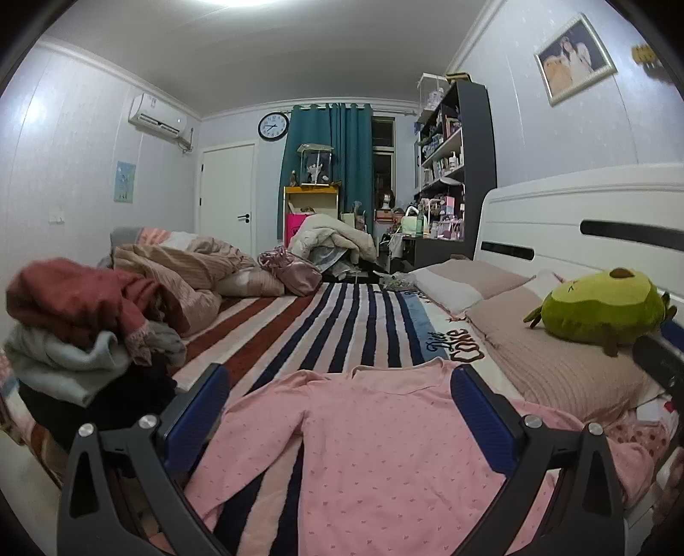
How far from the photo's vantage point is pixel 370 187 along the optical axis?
9.572 feet

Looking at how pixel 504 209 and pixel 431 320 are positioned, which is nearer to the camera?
pixel 431 320

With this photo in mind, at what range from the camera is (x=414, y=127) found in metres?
2.823

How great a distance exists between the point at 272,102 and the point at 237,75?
32.18 inches

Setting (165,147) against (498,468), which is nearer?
(498,468)

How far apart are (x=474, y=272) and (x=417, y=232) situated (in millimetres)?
586

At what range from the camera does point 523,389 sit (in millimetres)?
417

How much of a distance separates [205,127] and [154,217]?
5.342ft

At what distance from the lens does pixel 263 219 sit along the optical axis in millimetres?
3151

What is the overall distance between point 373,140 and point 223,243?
260.6 centimetres

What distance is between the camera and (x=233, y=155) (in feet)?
9.830

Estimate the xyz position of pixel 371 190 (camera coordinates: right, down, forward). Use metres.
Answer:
(0.366, -1.164, 2.932)

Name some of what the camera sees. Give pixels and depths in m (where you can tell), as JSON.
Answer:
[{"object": "green avocado plush toy", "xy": [599, 308]}, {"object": "striped bedspread", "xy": [342, 325], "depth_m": 0.870}]

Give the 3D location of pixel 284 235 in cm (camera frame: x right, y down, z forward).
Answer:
(-65.3, -63.1, 299.1)

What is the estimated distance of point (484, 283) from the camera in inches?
38.92

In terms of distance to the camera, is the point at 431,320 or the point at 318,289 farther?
the point at 318,289

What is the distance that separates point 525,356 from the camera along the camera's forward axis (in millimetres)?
473

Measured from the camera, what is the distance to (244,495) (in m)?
0.232
